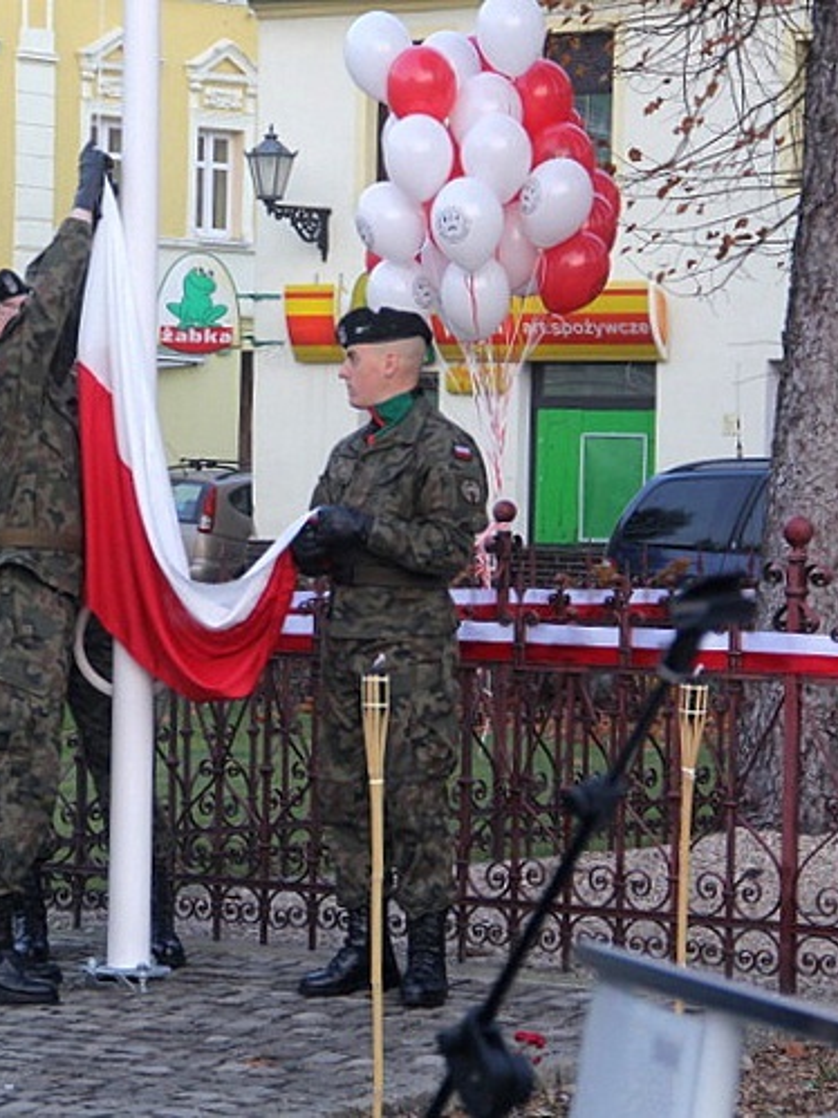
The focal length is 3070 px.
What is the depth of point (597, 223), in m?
20.80
